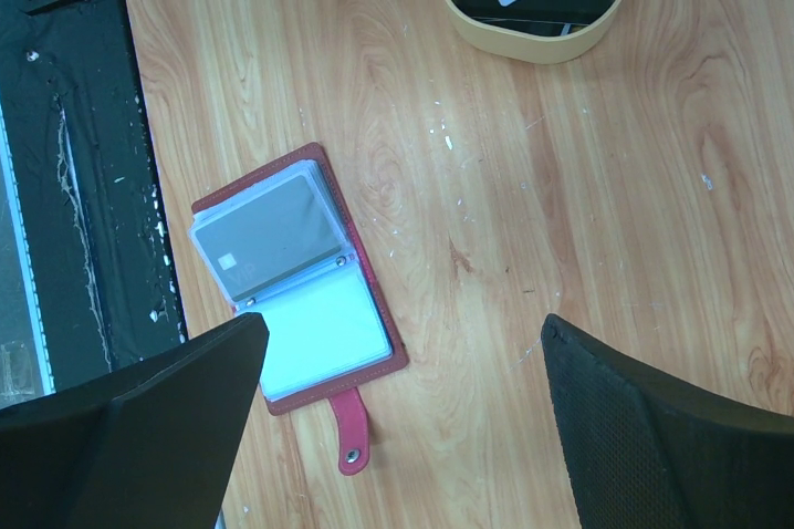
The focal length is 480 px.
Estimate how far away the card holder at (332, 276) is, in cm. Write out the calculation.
Real size: about 19.5 cm
Edges: (249, 174), (368, 443)
Size in the image = sqrt((368 - 249)^2 + (443 - 174)^2) = 294 px
Depth = focal length * real size / size in the image = 480 * 19.5 / 294 = 31.8 cm
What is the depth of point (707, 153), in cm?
27.1
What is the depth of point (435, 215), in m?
0.303
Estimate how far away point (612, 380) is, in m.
0.094
